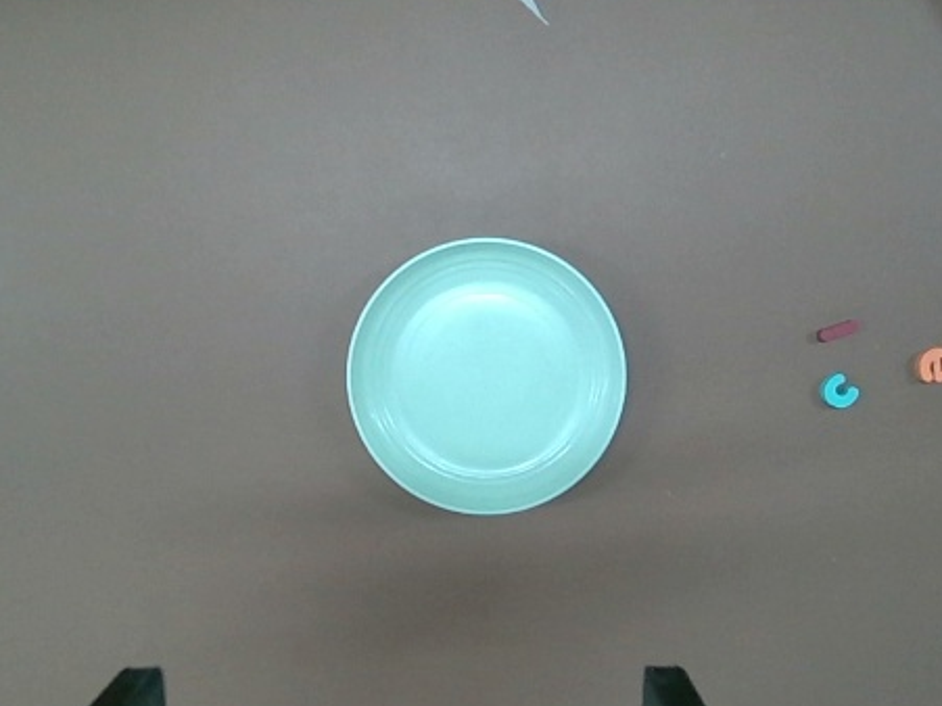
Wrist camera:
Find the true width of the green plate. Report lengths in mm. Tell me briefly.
Approximately 197 mm.
